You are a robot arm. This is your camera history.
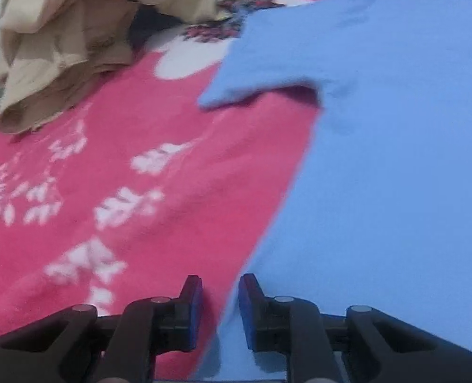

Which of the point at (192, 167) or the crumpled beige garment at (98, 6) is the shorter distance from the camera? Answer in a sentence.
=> The nearer one is the point at (192, 167).
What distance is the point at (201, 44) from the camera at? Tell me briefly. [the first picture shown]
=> About 372 millimeters from the camera.
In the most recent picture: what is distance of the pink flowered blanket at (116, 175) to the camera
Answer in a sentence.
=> I'd estimate 259 millimeters.
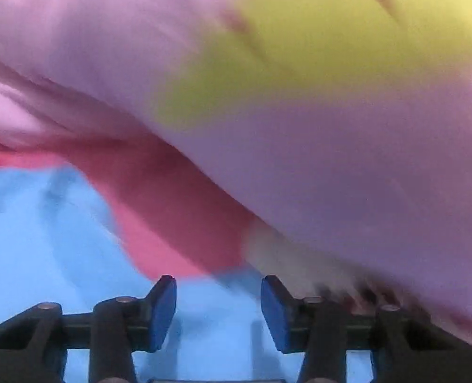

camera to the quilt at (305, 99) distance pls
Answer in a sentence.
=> The camera is 123 millimeters from the quilt at (305, 99).
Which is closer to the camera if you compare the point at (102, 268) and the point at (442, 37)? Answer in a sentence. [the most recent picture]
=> Pretty sure it's the point at (442, 37).
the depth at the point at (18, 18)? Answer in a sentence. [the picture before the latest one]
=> The camera is 317 millimeters from the point at (18, 18).
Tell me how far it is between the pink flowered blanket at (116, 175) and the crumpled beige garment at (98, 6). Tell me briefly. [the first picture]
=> Best guess: 249 millimeters.
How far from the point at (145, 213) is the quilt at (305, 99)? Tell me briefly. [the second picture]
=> ~182 millimeters
